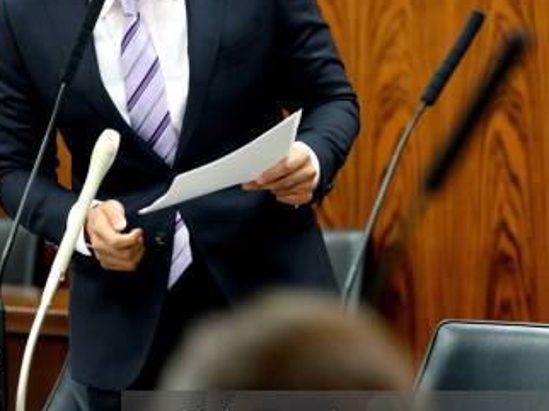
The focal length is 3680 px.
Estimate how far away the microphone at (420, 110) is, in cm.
497.3
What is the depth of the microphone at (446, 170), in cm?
350.6
